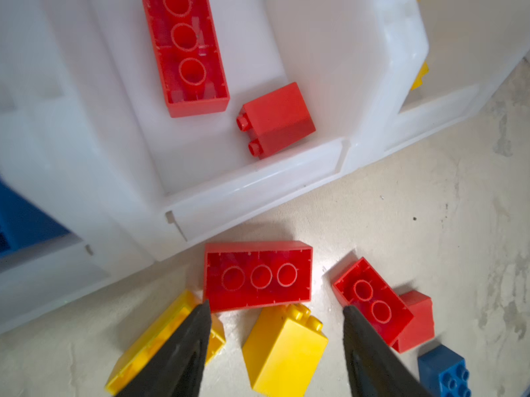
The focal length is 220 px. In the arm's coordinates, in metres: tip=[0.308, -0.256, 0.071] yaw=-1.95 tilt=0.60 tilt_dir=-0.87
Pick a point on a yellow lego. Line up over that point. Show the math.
Yellow lego: at (285, 345)
Where the gripper would land: (257, 291)
Gap right in the picture ≈ 0.014 m
Gap up in the picture ≈ -0.025 m
Picture right, in the arm's axes = (cos(yaw), sin(yaw)) = (cos(-1.95), sin(-1.95)) = (-0.370, -0.929)
Picture up, in the arm's axes = (-sin(yaw), cos(yaw)) = (0.929, -0.370)
Move = gap right × picture right + gap up × picture up = 0.014 × (-0.370, -0.929) + (-0.025) × (0.929, -0.370) = (-0.028, -0.004) m
Goal = tip + move = (0.308, -0.256) + (-0.028, -0.004) = (0.280, -0.260) m
Length of the move = √((-0.028)² + (-0.004)²) = 0.028 m
Already lined up (within 0.02 m)? 0.028 ≥ 0.02, so no
